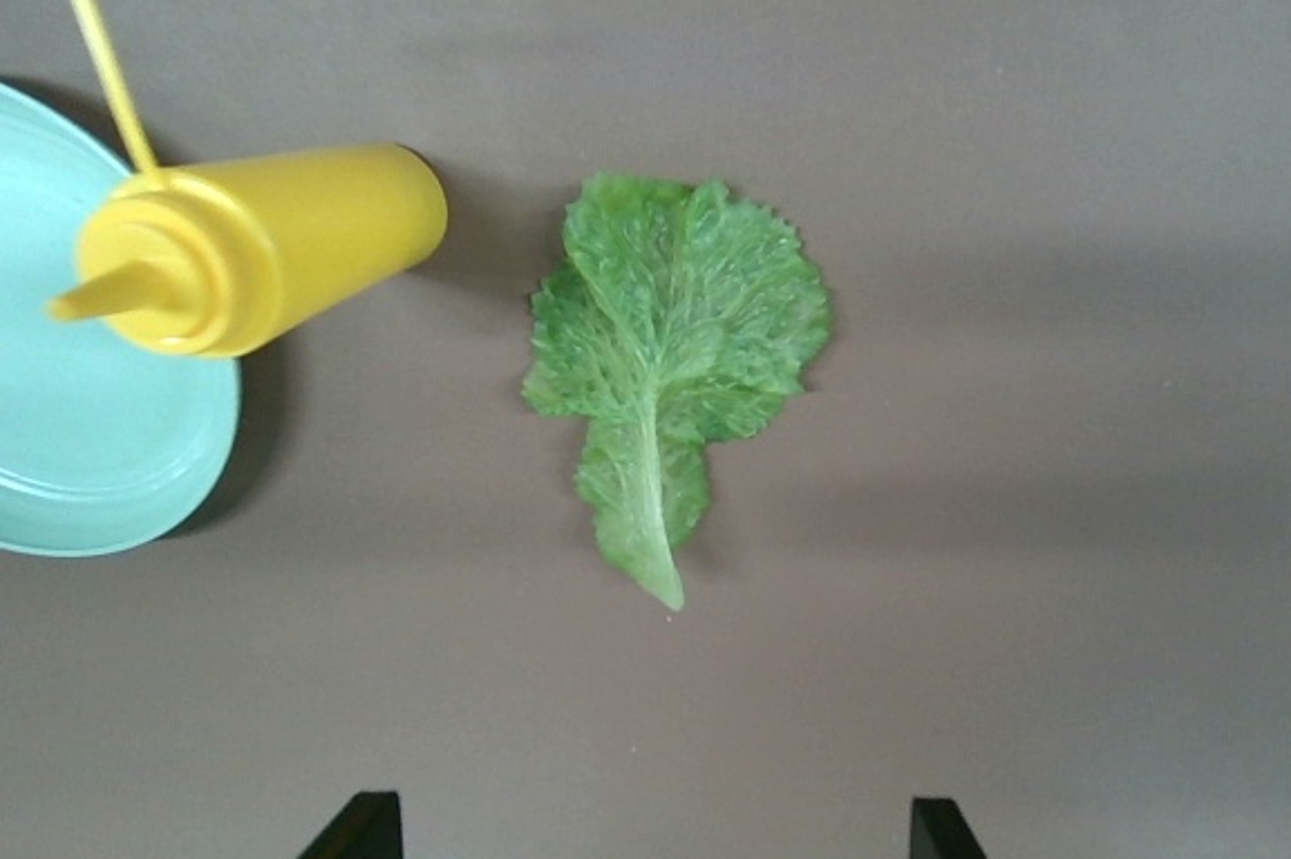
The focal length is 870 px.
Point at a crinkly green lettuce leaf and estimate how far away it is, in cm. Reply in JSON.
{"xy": [672, 354], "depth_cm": 34.3}
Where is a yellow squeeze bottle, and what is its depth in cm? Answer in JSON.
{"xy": [258, 249], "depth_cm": 21.5}
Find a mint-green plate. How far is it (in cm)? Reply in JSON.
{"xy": [90, 444], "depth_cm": 38.2}
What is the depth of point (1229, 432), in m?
0.37
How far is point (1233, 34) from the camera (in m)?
0.31
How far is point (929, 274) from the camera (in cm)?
34.6
